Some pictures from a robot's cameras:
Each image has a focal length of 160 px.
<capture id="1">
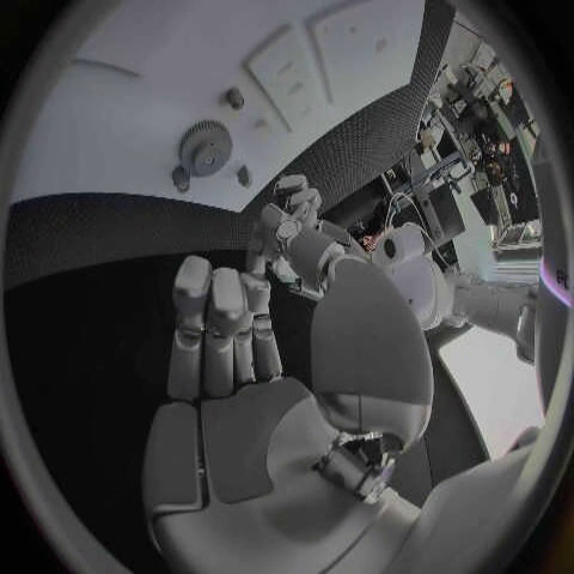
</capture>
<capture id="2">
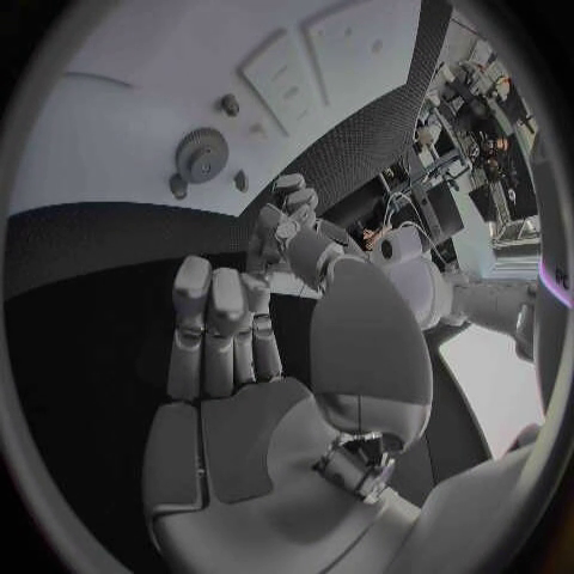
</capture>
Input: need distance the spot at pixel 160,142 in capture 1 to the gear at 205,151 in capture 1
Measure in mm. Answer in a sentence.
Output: The distance from the spot at pixel 160,142 in capture 1 to the gear at 205,151 in capture 1 is 48mm.
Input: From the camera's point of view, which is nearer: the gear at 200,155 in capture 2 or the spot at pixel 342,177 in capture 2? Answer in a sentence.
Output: The nearer to the camera, of the gear at 200,155 in capture 2 and the spot at pixel 342,177 in capture 2, is the gear at 200,155 in capture 2.
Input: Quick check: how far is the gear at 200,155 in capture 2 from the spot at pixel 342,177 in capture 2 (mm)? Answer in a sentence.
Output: Going straight from the gear at 200,155 in capture 2 to the spot at pixel 342,177 in capture 2 covers 404mm.
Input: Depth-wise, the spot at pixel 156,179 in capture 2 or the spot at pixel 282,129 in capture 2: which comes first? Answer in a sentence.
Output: Between the spot at pixel 156,179 in capture 2 and the spot at pixel 282,129 in capture 2, the one that comes first in depth is the spot at pixel 156,179 in capture 2.
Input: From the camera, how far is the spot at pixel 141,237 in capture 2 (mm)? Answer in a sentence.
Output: The spot at pixel 141,237 in capture 2 appears at a camera distance of 194mm.
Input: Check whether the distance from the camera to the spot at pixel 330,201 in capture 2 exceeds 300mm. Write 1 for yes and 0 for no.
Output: 1
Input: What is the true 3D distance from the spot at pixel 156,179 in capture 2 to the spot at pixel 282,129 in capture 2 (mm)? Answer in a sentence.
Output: A string stretched from the spot at pixel 156,179 in capture 2 to the spot at pixel 282,129 in capture 2 would measure 165mm.
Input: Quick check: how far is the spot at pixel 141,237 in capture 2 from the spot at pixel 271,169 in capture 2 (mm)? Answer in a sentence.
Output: A string stretched from the spot at pixel 141,237 in capture 2 to the spot at pixel 271,169 in capture 2 would measure 231mm.
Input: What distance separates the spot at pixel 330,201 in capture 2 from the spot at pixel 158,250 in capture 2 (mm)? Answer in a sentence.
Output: A string stretched from the spot at pixel 330,201 in capture 2 to the spot at pixel 158,250 in capture 2 would measure 549mm.
